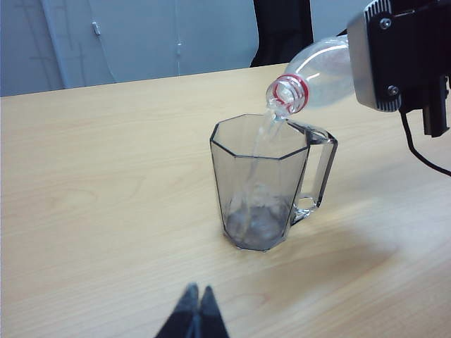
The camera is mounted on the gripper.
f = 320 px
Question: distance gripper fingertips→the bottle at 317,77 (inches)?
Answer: 8.7in

